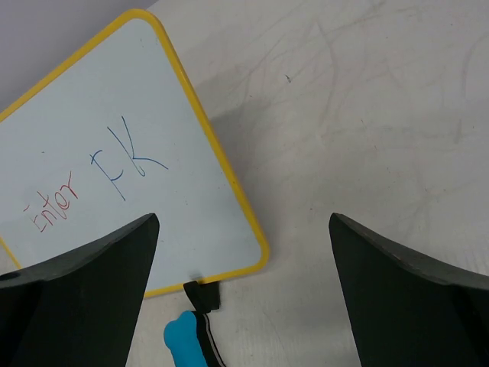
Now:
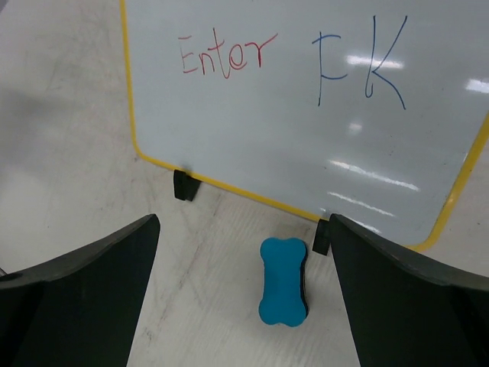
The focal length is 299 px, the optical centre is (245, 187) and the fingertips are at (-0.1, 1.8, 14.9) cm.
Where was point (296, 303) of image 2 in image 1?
out of view
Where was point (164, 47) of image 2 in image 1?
[19, 222]
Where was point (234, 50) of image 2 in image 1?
[57, 197]
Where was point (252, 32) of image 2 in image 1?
[57, 178]
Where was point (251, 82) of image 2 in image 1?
[80, 212]
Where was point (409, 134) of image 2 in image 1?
[185, 183]
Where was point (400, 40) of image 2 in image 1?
[131, 131]
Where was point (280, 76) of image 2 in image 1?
[91, 196]
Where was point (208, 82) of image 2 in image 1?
[58, 228]
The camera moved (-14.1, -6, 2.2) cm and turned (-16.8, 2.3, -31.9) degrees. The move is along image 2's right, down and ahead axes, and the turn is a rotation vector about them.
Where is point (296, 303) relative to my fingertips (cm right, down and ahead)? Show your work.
Match in image 1: out of view, so can't triangulate
Depth ≈ 24.4 cm
Right of the camera = (x − centre x) × depth / focal length = (296 − 245) × 24.4 / 299 = 4.2 cm
Down from the camera = (y − centre y) × depth / focal length = (303 − 187) × 24.4 / 299 = 9.5 cm
From the fingertips = (right, down, depth) − fingertips = (4.2, 9.5, 24.4) − (-0.1, 1.8, 14.9) = (4.3, 7.7, 9.5) cm
Between the fingers? no
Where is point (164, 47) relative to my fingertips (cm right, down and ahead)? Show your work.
Match in image 1: (19, 222)
Lens distortion: small
Without the rotation = (19, 222) rotated by (16.8, -2.3, 31.9) degrees = (25, -5)
Shift in x = 25 − 164 = -139 px
Pixels from centre = 25 − 245 = -220 px
Depth = (focal length × move right − pixels from centre × move ahead) / shift = (299 × (-14.1) − (-220) × 2.2) / (-139) = (-4215.9 − (-484)) / (-139) = -3731.9 / (-139) = 26.8 cm
Right of the camera ≈ -7.3 cm
Down from the camera ≈ -12.8 cm
From the fingertips = (right, down, depth) − fingertips = (-7.3, -12.8, 26.8) − (-0.1, 1.8, 14.9) = (-7.2, -14.6, 11.9) cm
Between the fingers? no
